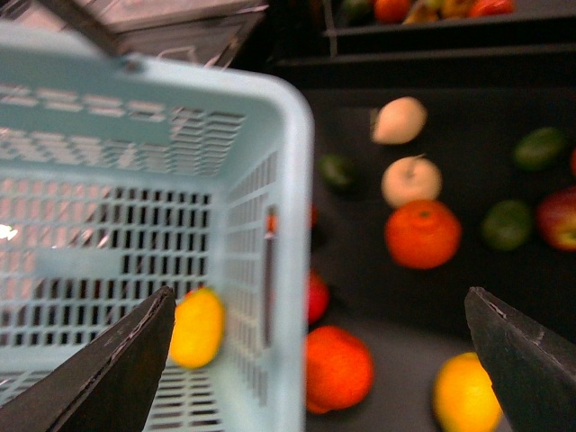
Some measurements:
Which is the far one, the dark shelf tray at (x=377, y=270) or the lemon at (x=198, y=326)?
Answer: The dark shelf tray is the farther one.
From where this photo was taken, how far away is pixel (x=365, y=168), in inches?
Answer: Close to 25.5 inches.
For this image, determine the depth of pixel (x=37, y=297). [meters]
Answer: About 0.379 meters from the camera.
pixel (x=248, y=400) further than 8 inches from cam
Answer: Yes
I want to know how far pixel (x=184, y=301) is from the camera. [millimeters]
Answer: Close to 400 millimeters.
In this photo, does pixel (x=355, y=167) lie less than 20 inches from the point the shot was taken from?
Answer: No
